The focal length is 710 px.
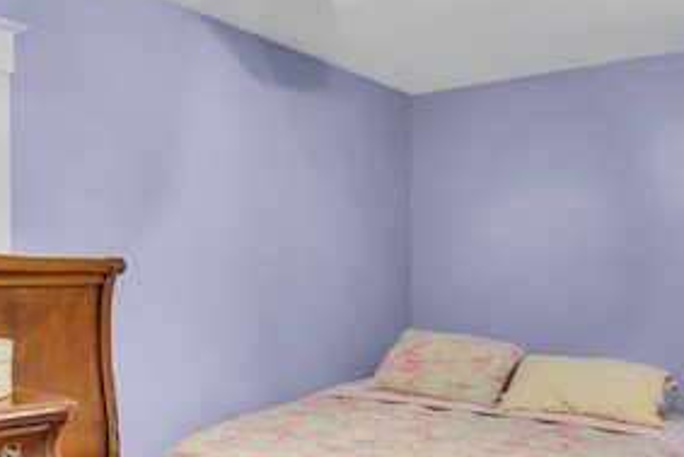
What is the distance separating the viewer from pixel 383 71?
12.9 ft

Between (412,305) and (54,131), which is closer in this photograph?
(54,131)

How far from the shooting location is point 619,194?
12.2 ft

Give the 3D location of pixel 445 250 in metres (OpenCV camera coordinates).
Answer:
(0.62, 0.14, 4.30)

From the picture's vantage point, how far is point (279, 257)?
3414 millimetres

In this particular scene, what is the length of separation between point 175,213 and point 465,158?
1981mm

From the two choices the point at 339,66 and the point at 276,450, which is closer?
the point at 276,450

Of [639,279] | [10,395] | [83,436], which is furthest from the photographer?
[639,279]

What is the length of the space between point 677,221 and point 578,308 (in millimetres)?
656

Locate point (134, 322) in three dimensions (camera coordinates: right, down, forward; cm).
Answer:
(-80, 36, 268)

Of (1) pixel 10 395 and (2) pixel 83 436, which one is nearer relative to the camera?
(1) pixel 10 395

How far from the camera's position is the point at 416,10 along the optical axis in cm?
303

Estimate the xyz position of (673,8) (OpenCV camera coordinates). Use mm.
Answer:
(1358, -900, 3033)

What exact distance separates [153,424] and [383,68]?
2.21m

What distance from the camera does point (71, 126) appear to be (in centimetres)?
253

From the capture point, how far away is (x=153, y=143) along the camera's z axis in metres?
2.81

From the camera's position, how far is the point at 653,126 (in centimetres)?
364

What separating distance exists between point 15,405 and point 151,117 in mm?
1412

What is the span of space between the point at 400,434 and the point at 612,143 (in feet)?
6.47

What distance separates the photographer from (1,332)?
2124mm

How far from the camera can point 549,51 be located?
11.9 ft

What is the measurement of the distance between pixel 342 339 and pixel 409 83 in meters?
1.53

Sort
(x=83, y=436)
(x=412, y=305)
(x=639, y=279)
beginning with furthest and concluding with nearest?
(x=412, y=305) → (x=639, y=279) → (x=83, y=436)
